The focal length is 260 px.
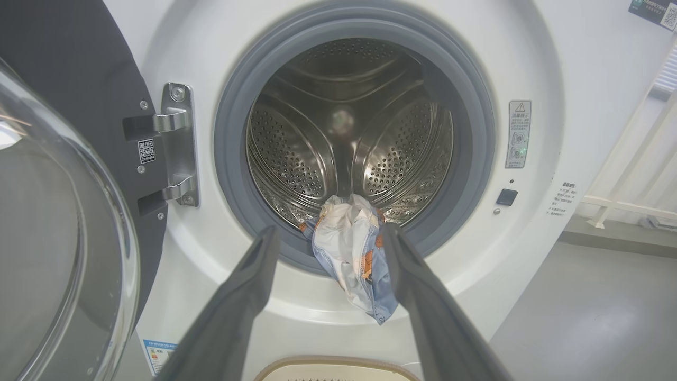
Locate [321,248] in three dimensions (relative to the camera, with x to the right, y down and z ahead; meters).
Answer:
(-0.023, 0.086, 0.349)

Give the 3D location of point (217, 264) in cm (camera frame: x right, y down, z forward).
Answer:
(-15.8, 10.4, 33.6)

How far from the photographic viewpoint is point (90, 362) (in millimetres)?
150

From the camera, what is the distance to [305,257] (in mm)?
346

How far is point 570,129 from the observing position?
268 millimetres

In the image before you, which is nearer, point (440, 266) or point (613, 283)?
point (440, 266)

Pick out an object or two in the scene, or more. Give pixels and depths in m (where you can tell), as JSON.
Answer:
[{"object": "drum", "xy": [344, 137]}, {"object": "steel door hinge", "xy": [177, 143], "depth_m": 0.261}]

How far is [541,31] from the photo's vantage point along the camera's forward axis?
0.759 ft

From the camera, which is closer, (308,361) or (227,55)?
(227,55)

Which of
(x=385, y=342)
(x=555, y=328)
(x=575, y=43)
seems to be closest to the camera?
(x=575, y=43)

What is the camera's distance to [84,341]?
157 millimetres

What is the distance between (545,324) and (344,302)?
695 mm

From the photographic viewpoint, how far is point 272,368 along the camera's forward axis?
0.372 meters

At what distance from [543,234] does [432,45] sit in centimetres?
27.8

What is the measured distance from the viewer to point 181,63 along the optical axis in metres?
0.238

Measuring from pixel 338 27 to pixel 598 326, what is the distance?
3.548ft

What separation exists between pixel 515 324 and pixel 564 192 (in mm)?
574

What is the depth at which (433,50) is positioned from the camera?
0.796 feet
